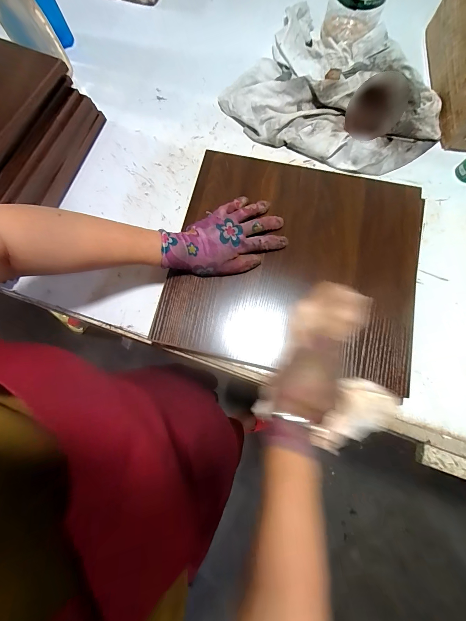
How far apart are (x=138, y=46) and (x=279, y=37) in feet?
1.104

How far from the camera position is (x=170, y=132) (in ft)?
1.738

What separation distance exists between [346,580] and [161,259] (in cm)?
145.6

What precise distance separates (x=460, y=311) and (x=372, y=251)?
167mm

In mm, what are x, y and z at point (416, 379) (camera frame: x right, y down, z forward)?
(274, 101, 414)

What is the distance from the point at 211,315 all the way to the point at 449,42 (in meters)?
0.652

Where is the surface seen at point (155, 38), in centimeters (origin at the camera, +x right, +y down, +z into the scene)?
(-17.5, -62.1, 61.1)

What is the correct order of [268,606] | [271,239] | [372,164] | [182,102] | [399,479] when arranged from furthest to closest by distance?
1. [399,479]
2. [182,102]
3. [372,164]
4. [271,239]
5. [268,606]

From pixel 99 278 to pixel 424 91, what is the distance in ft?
2.289

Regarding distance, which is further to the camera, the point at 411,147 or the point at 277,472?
the point at 411,147

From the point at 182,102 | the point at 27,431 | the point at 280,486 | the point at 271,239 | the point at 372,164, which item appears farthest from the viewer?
the point at 182,102

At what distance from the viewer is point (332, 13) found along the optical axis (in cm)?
52.3

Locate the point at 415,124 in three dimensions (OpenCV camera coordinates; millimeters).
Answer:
(325, -333, 469)

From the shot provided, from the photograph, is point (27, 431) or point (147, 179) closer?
point (27, 431)

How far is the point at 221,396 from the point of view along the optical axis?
4.198 ft

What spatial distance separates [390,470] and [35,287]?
4.893 feet

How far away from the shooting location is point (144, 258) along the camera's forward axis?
372 millimetres

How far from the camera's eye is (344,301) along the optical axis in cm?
36.6

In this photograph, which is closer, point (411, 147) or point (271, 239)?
point (271, 239)

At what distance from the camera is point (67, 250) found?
0.314 metres

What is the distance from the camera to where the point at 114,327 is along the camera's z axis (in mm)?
459

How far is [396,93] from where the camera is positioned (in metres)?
0.464

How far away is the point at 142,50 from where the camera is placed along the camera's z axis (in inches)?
24.62
